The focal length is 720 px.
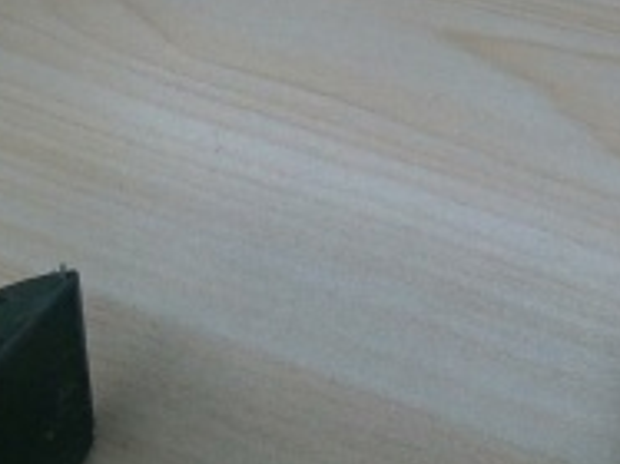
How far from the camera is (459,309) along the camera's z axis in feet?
0.354

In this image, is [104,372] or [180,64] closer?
[104,372]

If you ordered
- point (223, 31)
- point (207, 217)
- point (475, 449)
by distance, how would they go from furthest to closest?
point (223, 31)
point (207, 217)
point (475, 449)

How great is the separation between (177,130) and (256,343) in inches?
1.67

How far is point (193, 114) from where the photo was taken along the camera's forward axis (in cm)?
12.8

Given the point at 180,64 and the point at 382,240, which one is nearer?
the point at 382,240

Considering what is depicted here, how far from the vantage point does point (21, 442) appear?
0.227 feet

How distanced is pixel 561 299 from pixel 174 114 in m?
0.072

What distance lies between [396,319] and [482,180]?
0.029m

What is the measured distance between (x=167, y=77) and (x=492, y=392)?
0.079 metres

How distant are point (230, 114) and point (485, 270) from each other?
52mm

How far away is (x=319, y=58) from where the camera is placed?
13.4 cm

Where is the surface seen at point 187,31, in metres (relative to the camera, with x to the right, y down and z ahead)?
(-0.023, -0.038, 0.139)

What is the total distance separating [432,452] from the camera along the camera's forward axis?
0.320 feet

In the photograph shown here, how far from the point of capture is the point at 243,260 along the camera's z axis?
0.113 m

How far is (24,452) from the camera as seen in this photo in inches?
2.77

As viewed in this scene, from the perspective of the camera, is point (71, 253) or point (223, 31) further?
point (223, 31)

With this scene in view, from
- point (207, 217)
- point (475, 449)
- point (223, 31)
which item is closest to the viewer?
point (475, 449)

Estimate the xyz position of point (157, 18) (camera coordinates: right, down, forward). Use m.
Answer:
(-0.029, -0.041, 0.141)

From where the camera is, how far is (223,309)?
0.359 feet

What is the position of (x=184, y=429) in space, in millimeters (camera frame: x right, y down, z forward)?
(-17, 28, 100)

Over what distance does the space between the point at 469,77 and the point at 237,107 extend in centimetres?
4.2

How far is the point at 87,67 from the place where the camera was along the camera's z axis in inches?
5.31
